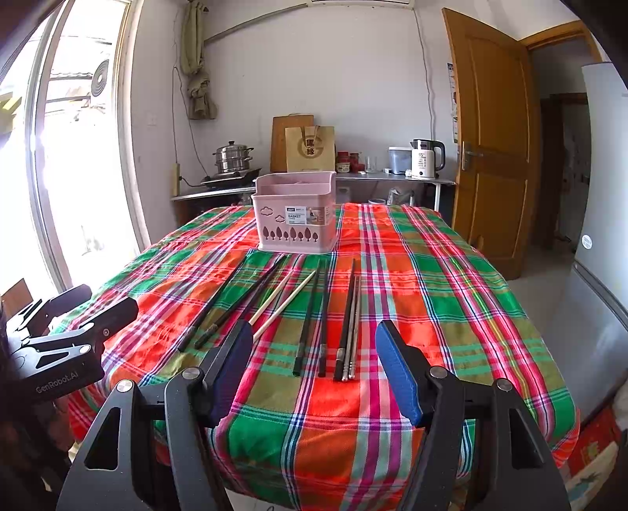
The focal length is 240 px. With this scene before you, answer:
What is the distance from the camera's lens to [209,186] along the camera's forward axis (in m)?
1.451

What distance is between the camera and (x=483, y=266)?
1.153 ft

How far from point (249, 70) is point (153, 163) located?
1037 mm

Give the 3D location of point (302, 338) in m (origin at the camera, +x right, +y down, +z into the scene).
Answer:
(-0.010, 0.079, 0.250)

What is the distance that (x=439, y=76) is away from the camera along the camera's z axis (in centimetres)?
122.0

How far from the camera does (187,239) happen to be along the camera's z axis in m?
0.549

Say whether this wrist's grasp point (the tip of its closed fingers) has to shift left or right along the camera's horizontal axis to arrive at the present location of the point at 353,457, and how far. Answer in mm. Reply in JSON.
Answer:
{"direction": "right", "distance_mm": 28}

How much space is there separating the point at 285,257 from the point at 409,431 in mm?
344

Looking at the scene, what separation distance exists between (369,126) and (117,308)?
1.819 meters

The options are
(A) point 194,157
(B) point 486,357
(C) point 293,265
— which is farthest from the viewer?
(A) point 194,157

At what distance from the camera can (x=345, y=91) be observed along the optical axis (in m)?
1.428

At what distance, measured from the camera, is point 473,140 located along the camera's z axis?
3.492ft

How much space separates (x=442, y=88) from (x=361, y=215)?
1589 mm

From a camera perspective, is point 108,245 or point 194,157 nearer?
point 194,157

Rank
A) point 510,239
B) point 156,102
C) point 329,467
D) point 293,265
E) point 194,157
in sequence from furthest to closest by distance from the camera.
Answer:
point 194,157 → point 510,239 → point 156,102 → point 293,265 → point 329,467

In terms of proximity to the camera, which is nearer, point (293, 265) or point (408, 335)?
point (408, 335)

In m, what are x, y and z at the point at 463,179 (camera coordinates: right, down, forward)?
(0.909, -0.507, 1.183)

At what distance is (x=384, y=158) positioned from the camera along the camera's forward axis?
160.5cm

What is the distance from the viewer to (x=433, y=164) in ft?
3.855

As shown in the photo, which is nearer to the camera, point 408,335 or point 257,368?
point 257,368

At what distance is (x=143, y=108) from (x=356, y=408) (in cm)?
176.3

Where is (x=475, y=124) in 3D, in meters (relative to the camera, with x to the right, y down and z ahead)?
(0.971, -0.830, 1.014)

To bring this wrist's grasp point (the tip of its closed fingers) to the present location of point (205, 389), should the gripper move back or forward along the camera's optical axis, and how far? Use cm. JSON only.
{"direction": "back", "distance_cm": 6.3}

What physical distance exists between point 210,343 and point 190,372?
201mm

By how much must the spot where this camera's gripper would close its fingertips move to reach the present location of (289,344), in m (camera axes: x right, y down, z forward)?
(-0.026, 0.049, 0.118)

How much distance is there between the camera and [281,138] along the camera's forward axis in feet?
5.296

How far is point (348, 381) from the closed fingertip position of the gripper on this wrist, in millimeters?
103
